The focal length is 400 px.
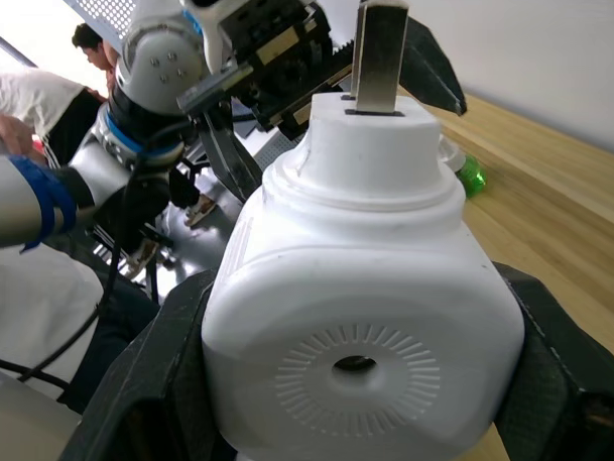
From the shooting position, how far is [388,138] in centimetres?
6.1

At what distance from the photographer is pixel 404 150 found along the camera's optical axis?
0.062 metres

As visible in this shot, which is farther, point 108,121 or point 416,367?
point 108,121

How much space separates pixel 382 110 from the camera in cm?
6.8

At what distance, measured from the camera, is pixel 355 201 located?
0.206ft

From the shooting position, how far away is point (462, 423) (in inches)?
2.91

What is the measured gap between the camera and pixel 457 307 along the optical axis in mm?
62

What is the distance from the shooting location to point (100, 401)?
2.31 inches

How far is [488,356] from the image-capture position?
2.59 inches

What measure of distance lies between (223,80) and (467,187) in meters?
0.324

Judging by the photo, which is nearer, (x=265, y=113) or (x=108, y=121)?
(x=265, y=113)

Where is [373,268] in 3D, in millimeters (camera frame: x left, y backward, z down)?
(-10, -60, 6)

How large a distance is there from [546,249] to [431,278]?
332 mm

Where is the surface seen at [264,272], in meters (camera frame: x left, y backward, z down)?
(0.006, -0.061, 0.007)

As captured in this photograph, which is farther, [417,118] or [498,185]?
[498,185]

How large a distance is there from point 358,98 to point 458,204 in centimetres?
2.6

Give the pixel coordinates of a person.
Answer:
(84, 36)

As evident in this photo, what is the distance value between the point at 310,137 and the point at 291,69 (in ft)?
0.415
